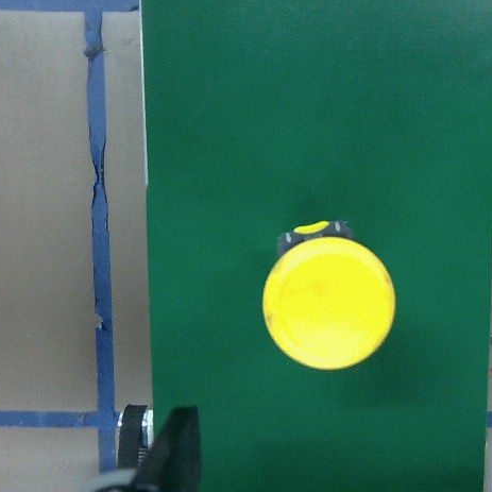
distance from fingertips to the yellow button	4.1 cm
